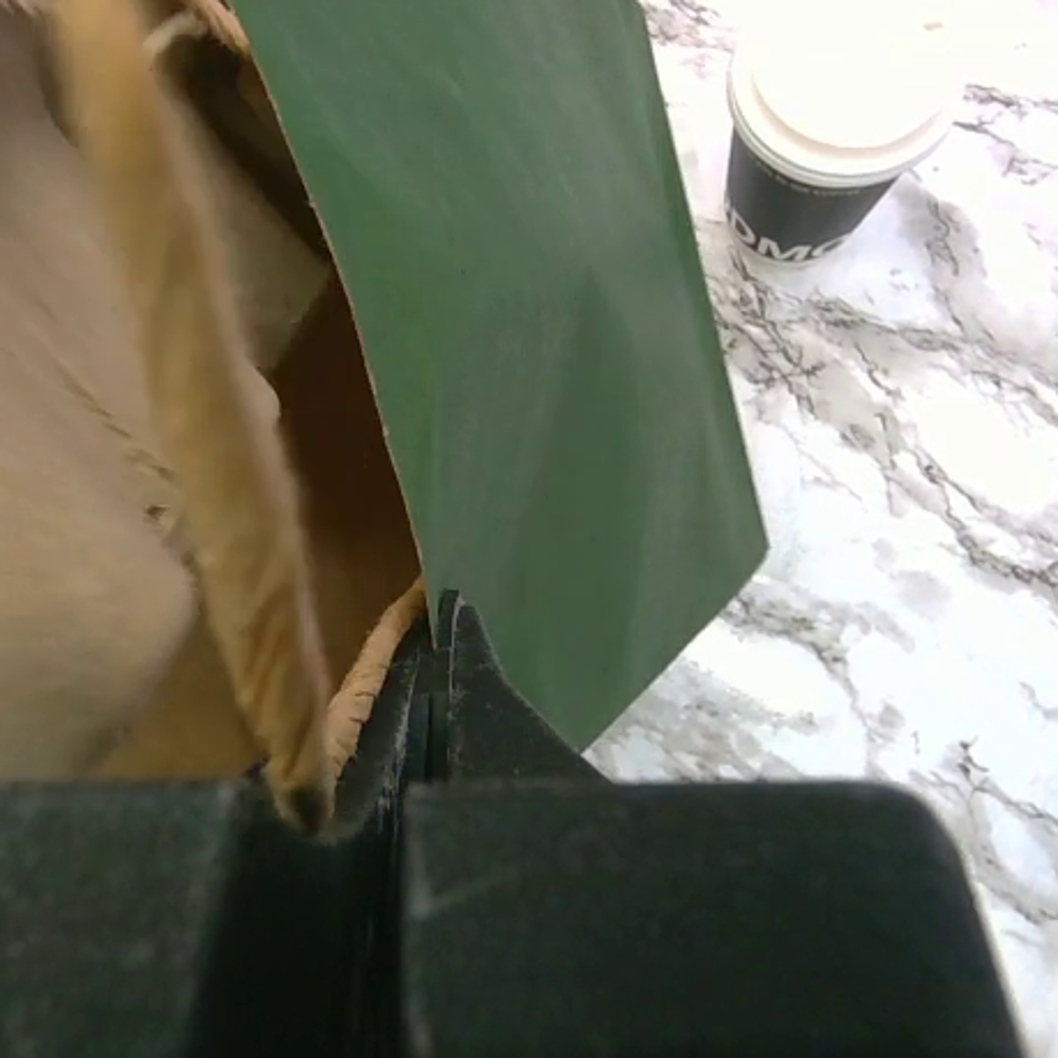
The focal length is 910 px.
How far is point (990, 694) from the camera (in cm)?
40.5
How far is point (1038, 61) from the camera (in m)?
0.467
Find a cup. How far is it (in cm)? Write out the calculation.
Location: (840, 100)
Edges: (735, 134), (942, 138)
Size in the image = √((942 − 735)² + (138 − 134)²) = 207 px
True size ≈ 7.7 cm
Distance from the camera = focal length × true size / size in the image = 910 × 7.7 / 207 = 33.9 cm
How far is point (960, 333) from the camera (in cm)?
44.1
